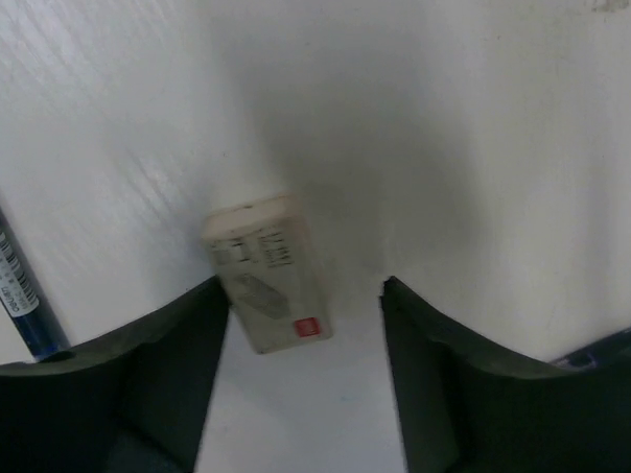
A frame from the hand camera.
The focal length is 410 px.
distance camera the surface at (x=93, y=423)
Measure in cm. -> Approximately 6.1 cm
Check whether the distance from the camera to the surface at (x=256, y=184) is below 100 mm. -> No
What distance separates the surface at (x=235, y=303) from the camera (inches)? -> Approximately 5.4 in
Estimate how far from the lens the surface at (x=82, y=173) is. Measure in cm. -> Approximately 12.3 cm
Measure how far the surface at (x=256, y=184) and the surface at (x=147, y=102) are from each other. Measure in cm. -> Approximately 3.8 cm
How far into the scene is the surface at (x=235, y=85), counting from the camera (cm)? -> Approximately 11.3 cm
